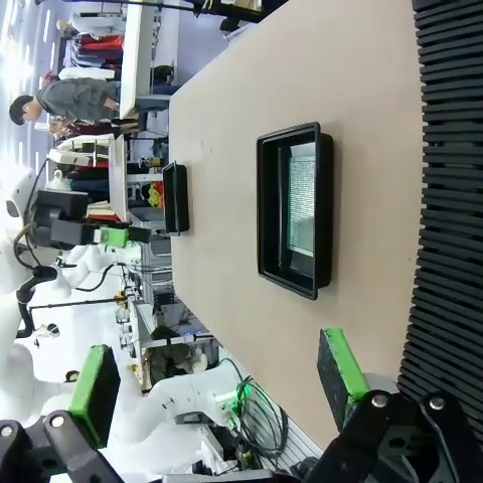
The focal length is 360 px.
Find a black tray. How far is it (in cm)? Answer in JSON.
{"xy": [295, 156], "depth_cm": 44.8}
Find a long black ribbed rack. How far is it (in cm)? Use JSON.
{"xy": [480, 344], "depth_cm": 20.8}
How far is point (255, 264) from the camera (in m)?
0.582
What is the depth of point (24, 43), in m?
4.956
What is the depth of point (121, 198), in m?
2.523
